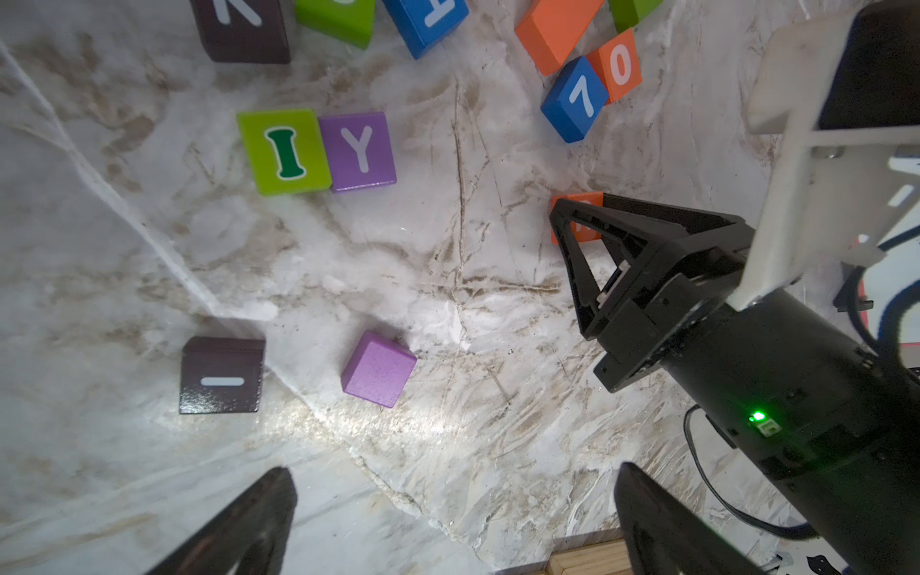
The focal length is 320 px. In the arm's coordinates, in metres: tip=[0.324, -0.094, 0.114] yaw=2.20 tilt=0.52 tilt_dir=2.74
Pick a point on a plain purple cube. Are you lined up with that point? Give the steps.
Plain purple cube: pixel (378, 370)
Where the gripper would land: (383, 367)
Error right in the image ≈ -0.003 m
Error up in the image ≈ -0.002 m
Image right, in the arm's axes = (cos(yaw), sin(yaw)) = (cos(2.20), sin(2.20)) = (-0.589, 0.808)
Image up, in the arm's axes = (-sin(yaw), cos(yaw)) = (-0.808, -0.589)
Move = error right × image right + error up × image up = -0.003 × (-0.589, 0.808) + (-0.002) × (-0.808, -0.589) = (0.003, -0.001) m
Goal = tip + move = (0.324, -0.094) + (0.003, -0.001) = (0.327, -0.095) m
Length of the move = √(0.003² + (-0.001)²) = 0.003 m
Lined up (within 0.02 m)? 0.003 < 0.02, so yes
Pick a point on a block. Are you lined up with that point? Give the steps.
Block: pixel (282, 138)
Where the gripper would land: (383, 367)
Error right in the image ≈ -0.037 m
Error up in the image ≈ 0.100 m
Image right, in the arm's axes = (cos(yaw), sin(yaw)) = (cos(2.20), sin(2.20)) = (-0.589, 0.808)
Image up, in the arm's axes = (-sin(yaw), cos(yaw)) = (-0.808, -0.589)
Move = error right × image right + error up × image up = -0.037 × (-0.589, 0.808) + 0.100 × (-0.808, -0.589) = (-0.059, -0.089) m
Goal = tip + move = (0.324, -0.094) + (-0.059, -0.089) = (0.265, -0.183) m
Length of the move = √((-0.059)² + (-0.089)²) = 0.107 m
Lined up (within 0.02 m)? 0.107 ≥ 0.02, so no
